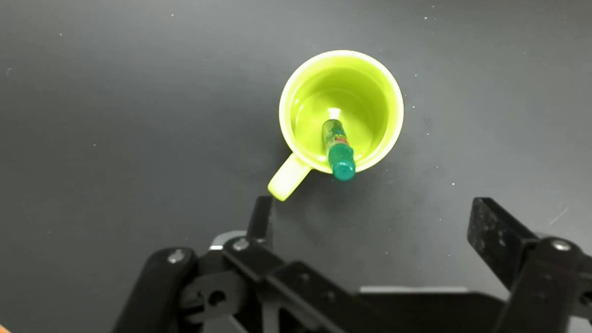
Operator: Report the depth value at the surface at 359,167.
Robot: The depth of the surface at 359,167 is 0.253 m.
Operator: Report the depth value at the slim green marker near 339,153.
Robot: The depth of the slim green marker near 339,153 is 0.232 m.
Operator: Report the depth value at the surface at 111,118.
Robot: The depth of the surface at 111,118 is 0.358 m.
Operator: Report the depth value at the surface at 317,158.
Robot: The depth of the surface at 317,158 is 0.282 m.
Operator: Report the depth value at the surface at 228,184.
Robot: The depth of the surface at 228,184 is 0.353 m.
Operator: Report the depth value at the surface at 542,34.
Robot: The depth of the surface at 542,34 is 0.339 m.
